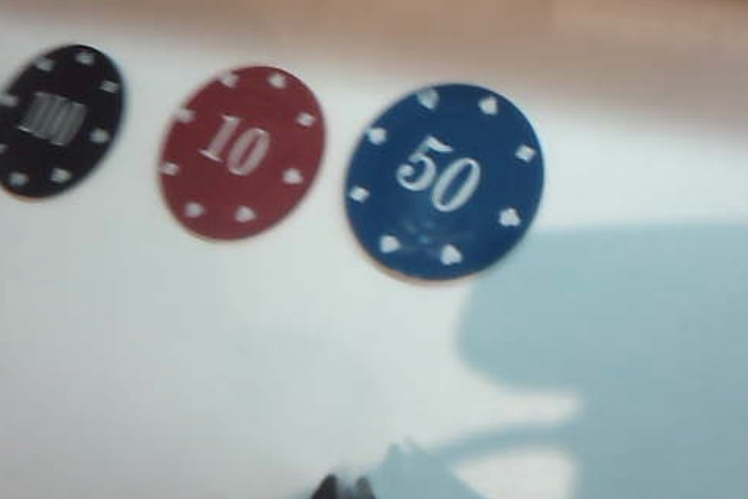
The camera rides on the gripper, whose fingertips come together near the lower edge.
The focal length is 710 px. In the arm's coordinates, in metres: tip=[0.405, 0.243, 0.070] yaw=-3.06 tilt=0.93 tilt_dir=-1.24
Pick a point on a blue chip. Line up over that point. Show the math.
Blue chip: at (445, 174)
Spot straight below the gripper: (406, 475)
Offset right in the image ≈ 0.007 m
Offset up in the image ≈ 0.053 m
Image right, in the arm's axes = (cos(yaw), sin(yaw)) = (cos(-3.06), sin(-3.06)) = (-0.997, -0.082)
Image up, in the arm's axes = (-sin(yaw), cos(yaw)) = (0.082, -0.997)
Move = offset right × image right + offset up × image up = 0.007 × (-0.997, -0.082) + 0.053 × (0.082, -0.997) = (-0.003, -0.053) m
Goal = tip + move = (0.405, 0.243) + (-0.003, -0.053) = (0.402, 0.190) m
Distance to move = √((-0.003)² + (-0.053)²) = 0.053 m
Already lined up (within 0.02 m)? 0.053 ≥ 0.02, so no
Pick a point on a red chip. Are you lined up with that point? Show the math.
Red chip: at (241, 151)
Spot straight below the gripper: (406, 475)
Offset right in the image ≈ -0.036 m
Offset up in the image ≈ 0.062 m
Image right, in the arm's axes = (cos(yaw), sin(yaw)) = (cos(-3.06), sin(-3.06)) = (-0.997, -0.082)
Image up, in the arm's axes = (-sin(yaw), cos(yaw)) = (0.082, -0.997)
Move = offset right × image right + offset up × image up = -0.036 × (-0.997, -0.082) + 0.062 × (0.082, -0.997) = (0.041, -0.059) m
Goal = tip + move = (0.405, 0.243) + (0.041, -0.059) = (0.446, 0.184) m
Distance to move = √(0.041² + (-0.059)²) = 0.072 m
Lined up (within 0.02 m)? 0.072 ≥ 0.02, so no
